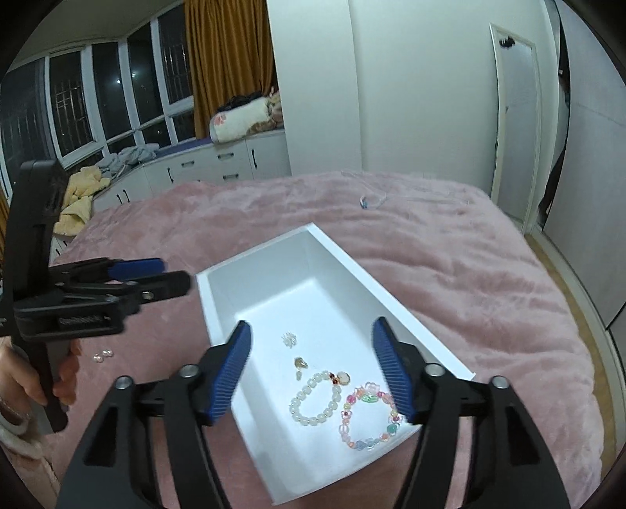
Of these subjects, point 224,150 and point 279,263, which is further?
point 224,150

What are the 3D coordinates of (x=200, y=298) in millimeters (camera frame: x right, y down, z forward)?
(-199, 67, 389)

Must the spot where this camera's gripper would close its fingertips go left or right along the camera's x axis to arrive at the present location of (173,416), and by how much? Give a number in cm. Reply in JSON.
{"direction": "left", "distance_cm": 4.3}

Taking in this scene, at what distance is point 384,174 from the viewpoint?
26.88 inches

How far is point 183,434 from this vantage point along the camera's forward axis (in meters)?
0.05

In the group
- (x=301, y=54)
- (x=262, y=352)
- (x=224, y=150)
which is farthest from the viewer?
(x=224, y=150)

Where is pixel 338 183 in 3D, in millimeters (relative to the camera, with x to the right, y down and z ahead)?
(71, -219, 656)

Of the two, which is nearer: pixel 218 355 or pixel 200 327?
pixel 218 355

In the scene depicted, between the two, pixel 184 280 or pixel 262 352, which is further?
pixel 262 352

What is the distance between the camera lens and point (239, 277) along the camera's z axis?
13.22 inches

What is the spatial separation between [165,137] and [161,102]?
430 millimetres

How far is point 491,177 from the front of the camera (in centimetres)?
111.0

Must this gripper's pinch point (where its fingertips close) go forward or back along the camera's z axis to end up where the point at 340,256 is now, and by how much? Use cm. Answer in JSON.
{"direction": "forward", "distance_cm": 15.9}

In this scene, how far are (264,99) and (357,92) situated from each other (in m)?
0.72

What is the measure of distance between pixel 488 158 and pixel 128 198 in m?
2.60

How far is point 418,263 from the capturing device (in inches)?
15.22

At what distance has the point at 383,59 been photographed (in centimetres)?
82.6

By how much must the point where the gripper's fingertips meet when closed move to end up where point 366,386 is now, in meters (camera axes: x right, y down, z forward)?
(0.062, 0.113, 0.124)

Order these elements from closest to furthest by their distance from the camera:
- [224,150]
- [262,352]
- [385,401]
[385,401] < [262,352] < [224,150]

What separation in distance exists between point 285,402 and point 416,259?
1.009ft

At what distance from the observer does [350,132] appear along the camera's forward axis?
3.537ft

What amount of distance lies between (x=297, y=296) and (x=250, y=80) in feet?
6.80

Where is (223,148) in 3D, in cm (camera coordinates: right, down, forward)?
(-64.0, -79.8, 149.8)

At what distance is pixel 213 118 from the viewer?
54.61 inches

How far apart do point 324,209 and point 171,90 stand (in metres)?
2.52

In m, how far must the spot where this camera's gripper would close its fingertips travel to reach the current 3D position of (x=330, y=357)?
0.19

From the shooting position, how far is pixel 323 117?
1.04 meters
